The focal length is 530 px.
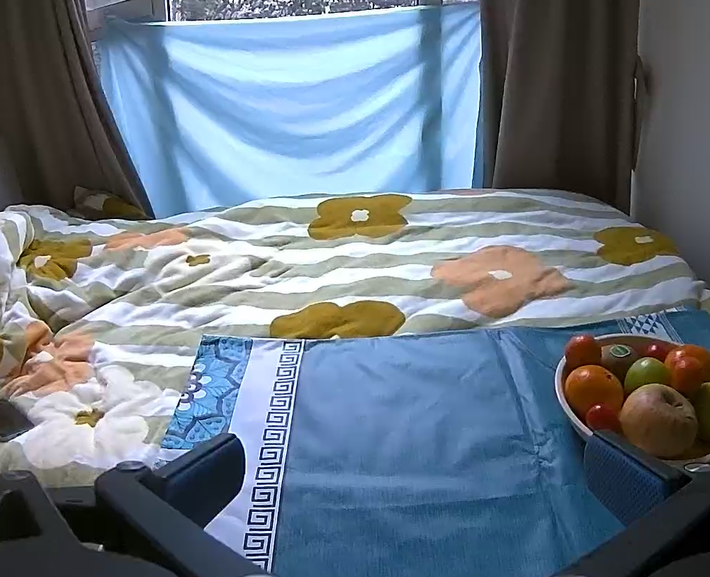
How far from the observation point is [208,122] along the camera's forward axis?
1.706 m

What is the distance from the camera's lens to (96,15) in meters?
1.484

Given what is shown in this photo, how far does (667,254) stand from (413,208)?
0.674 meters

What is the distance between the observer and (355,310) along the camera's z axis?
39.91 inches

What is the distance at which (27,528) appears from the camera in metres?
0.079

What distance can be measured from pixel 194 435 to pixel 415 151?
147.7 centimetres

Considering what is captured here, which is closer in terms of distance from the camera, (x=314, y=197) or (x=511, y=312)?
(x=511, y=312)

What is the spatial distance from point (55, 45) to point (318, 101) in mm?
934

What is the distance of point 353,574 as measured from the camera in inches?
13.66

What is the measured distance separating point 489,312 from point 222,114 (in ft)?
3.892

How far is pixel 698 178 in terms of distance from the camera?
118.9cm

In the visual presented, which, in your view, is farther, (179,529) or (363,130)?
(363,130)

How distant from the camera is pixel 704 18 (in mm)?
1024

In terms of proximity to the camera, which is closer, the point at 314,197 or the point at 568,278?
the point at 568,278

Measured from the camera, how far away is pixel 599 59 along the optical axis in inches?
56.45

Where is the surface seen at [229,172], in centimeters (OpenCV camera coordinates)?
(-44.4, -40.4, 178.7)

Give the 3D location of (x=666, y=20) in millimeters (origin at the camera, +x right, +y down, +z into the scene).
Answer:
(878, -806, 1201)

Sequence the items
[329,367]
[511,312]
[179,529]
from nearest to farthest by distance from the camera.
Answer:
[179,529]
[329,367]
[511,312]

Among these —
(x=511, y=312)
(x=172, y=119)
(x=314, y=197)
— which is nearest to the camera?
(x=511, y=312)

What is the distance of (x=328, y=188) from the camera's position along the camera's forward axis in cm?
182.2

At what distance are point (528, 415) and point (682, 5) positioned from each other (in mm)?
1336

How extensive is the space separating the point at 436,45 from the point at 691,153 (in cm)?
88.3

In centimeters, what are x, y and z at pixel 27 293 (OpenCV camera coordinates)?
(-75.7, 0.2, 105.0)
